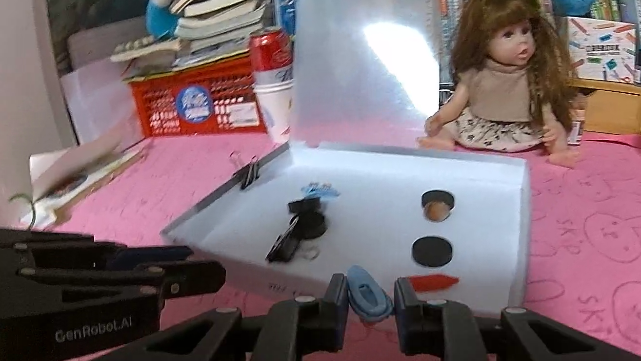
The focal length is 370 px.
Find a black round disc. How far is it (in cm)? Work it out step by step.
Position in the image: (429, 250)
Opposite edges: (411, 251), (452, 251)
Apparent size = 452 - 411 = 41 px
True size ~ 3.3 cm
Distance = focal length * true size / apparent size = 370 * 3.3 / 41 = 29.8 cm
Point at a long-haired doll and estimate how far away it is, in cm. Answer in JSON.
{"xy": [510, 100], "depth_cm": 44.7}
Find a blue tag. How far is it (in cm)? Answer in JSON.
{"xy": [193, 100], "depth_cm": 65.1}
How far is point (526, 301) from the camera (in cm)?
23.7
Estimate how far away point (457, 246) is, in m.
0.295
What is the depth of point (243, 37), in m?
0.545
